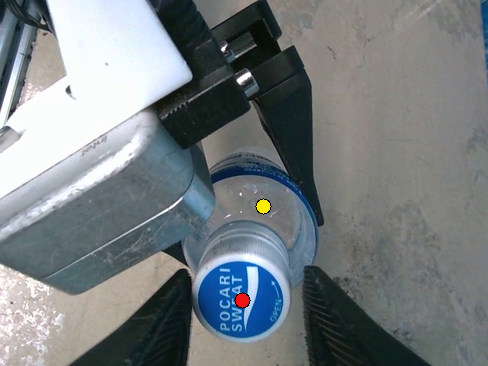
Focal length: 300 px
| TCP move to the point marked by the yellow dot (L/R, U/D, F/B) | right 0.6 cm; up 0.7 cm; forward 3.4 cm |
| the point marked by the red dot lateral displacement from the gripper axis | left 0.2 cm |
